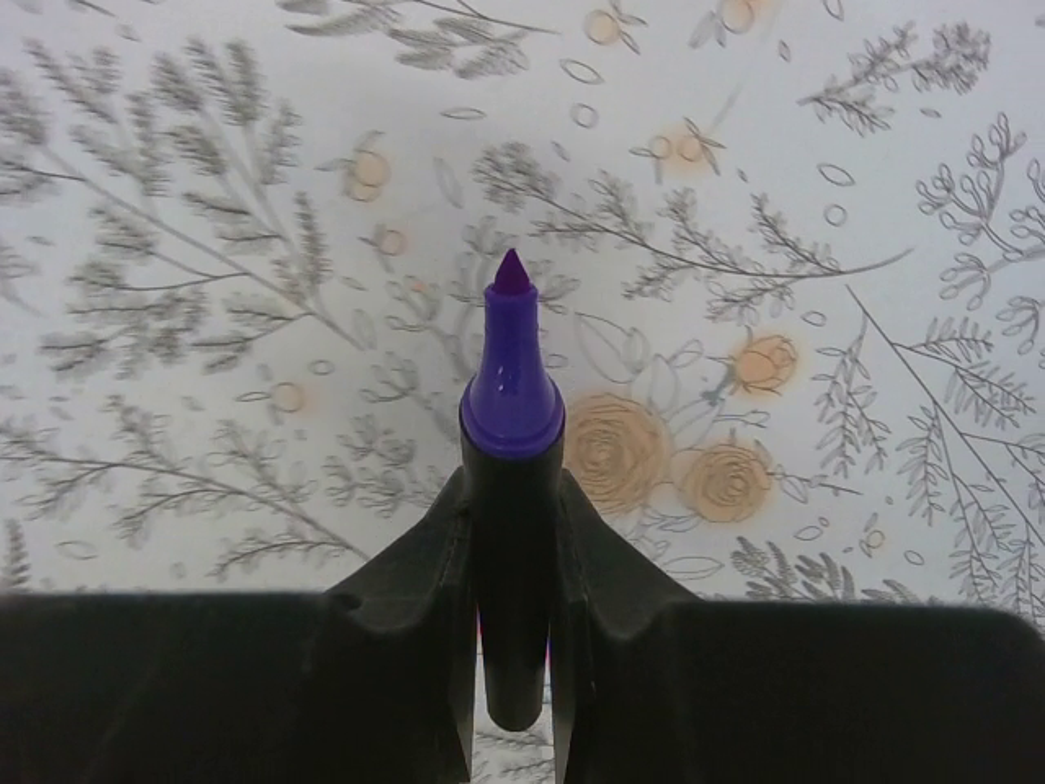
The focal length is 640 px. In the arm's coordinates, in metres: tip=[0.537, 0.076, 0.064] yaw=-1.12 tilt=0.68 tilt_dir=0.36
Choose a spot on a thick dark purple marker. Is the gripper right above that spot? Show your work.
Thick dark purple marker: pixel (513, 412)
Where the gripper would land: (517, 481)
Error right in the image ≈ -0.003 m
Error up in the image ≈ 0.027 m
Image right, in the arm's axes = (cos(yaw), sin(yaw)) = (cos(-1.12), sin(-1.12)) = (0.436, -0.900)
Image up, in the arm's axes = (-sin(yaw), cos(yaw)) = (0.900, 0.436)
Move = error right × image right + error up × image up = -0.003 × (0.436, -0.900) + 0.027 × (0.900, 0.436) = (0.023, 0.014) m
New position = tip + move = (0.537, 0.076) + (0.023, 0.014) = (0.560, 0.090) m
Length of the move = √(0.023² + 0.014²) = 0.027 m
Lined up (within 0.02 m)? 0.027 ≥ 0.02, so no
